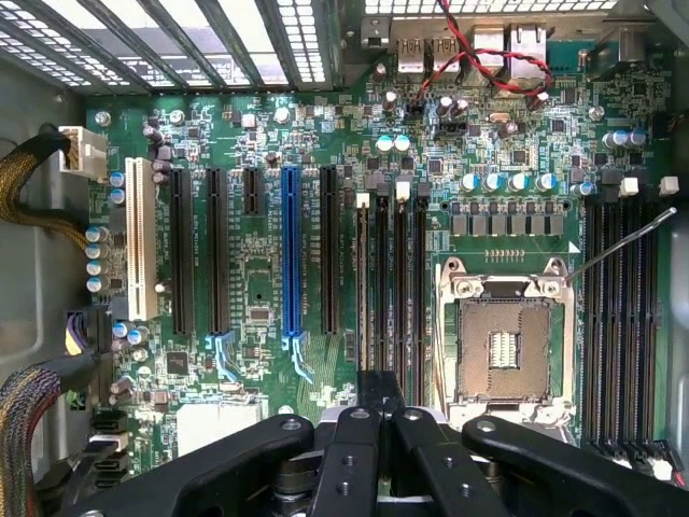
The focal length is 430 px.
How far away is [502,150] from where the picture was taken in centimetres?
23.0

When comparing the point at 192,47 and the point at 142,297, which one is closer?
the point at 192,47

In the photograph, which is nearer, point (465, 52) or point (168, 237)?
point (465, 52)

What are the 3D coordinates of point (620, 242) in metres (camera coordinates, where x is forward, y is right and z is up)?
(0.186, 0.123, 0.009)

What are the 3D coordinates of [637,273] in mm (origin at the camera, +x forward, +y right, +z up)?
(228, 160, -5)

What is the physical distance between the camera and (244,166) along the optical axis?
9.22 inches

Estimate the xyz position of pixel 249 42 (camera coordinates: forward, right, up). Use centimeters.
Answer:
(18.0, -4.1, 9.5)

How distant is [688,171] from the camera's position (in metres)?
0.22

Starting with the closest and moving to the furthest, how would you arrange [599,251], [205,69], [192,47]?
[192,47] → [205,69] → [599,251]

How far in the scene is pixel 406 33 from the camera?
0.21m

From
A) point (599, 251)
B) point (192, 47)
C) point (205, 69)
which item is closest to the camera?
point (192, 47)

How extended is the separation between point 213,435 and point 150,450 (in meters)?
0.04

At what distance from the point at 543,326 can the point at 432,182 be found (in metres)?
0.10

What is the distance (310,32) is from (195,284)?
0.14 m

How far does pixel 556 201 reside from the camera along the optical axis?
230 millimetres

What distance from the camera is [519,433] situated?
0.10 metres

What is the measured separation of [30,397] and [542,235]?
0.818 ft

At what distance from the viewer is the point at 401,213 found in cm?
22.7

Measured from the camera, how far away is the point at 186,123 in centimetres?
23.4

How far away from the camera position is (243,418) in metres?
0.24

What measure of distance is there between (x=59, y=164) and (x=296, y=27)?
151 millimetres

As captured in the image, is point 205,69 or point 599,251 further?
point 599,251

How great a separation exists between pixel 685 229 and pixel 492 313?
0.364 ft
